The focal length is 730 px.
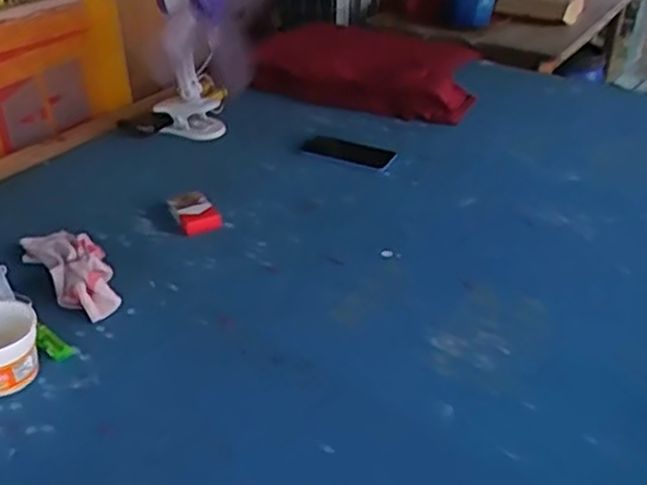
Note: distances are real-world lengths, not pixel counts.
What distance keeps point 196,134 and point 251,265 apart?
460 millimetres

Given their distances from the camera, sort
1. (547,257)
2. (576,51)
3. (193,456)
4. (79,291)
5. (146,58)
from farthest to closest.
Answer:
(576,51), (146,58), (547,257), (79,291), (193,456)

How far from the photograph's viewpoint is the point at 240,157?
53.60 inches

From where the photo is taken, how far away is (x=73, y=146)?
1392 mm

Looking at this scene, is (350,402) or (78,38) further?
(78,38)

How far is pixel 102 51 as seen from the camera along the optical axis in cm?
158.2

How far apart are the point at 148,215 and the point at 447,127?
62.4 centimetres

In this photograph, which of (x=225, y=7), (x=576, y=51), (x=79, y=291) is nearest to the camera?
(x=79, y=291)

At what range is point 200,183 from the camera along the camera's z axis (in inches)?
48.72

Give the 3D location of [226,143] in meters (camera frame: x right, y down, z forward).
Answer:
(-0.188, -0.191, 1.412)

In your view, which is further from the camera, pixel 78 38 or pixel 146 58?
pixel 146 58

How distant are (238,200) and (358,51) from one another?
0.663 m

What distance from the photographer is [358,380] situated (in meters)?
0.874

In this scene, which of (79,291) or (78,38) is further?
(78,38)

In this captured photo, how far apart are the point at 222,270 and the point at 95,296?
0.189 m

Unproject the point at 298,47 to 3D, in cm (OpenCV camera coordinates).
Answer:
(-6.2, -48.7, 182.9)

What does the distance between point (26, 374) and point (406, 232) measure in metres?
0.588

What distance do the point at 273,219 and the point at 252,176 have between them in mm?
146

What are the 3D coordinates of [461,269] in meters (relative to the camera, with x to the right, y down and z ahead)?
(0.197, 0.038, 1.048)

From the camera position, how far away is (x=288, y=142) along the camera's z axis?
144.7 centimetres

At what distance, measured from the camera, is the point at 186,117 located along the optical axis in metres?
1.435

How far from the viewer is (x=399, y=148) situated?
4.558 feet

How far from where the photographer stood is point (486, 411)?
0.843 meters
